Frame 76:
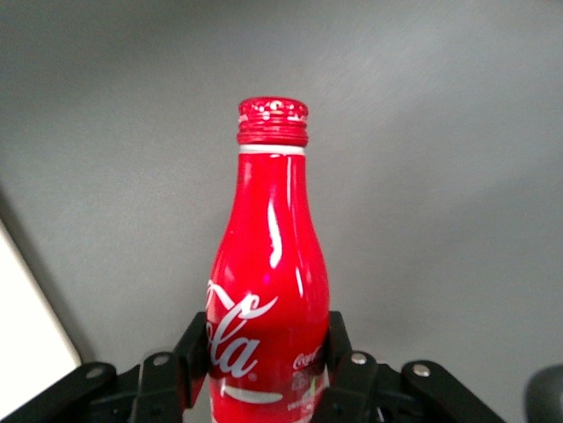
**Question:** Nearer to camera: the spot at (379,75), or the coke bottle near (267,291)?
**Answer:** the coke bottle near (267,291)

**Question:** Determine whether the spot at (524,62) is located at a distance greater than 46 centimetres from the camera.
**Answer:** nope

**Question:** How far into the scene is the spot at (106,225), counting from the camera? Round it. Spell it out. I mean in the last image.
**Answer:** twenty-nine centimetres

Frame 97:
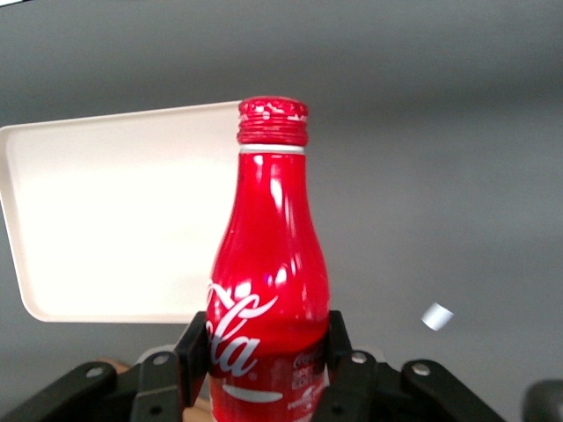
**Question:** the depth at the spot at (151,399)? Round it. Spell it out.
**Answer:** eight centimetres

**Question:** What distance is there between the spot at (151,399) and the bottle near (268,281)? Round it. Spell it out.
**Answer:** five centimetres

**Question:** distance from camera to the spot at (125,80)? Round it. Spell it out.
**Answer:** forty-one centimetres

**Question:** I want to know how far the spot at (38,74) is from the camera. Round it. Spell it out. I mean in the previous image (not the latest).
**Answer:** twenty-eight centimetres

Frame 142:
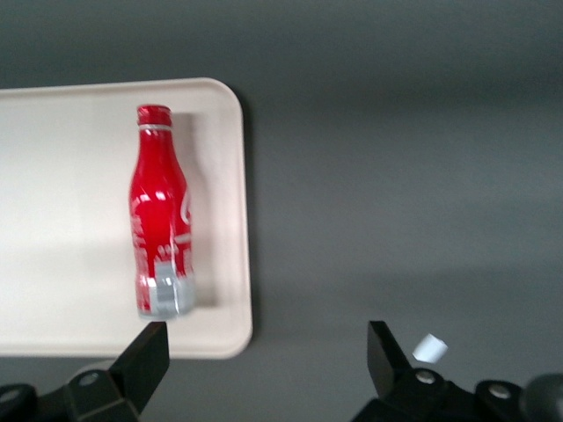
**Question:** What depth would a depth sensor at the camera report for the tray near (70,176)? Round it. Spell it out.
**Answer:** thirty-four centimetres

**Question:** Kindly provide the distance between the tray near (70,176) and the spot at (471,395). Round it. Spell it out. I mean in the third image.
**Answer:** thirty-seven centimetres

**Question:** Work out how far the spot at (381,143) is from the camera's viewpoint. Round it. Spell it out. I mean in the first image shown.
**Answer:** twenty-eight centimetres

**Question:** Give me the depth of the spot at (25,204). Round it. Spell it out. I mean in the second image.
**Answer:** forty-five centimetres

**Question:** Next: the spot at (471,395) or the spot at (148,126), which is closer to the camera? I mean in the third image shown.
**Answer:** the spot at (471,395)

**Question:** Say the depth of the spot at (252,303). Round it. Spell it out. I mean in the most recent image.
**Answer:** thirty-four centimetres

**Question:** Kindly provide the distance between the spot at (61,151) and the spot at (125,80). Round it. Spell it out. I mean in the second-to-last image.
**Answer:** thirteen centimetres

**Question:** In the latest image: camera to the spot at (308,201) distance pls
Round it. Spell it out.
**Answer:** thirty-two centimetres

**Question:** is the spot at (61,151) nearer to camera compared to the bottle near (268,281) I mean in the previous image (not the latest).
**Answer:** nope

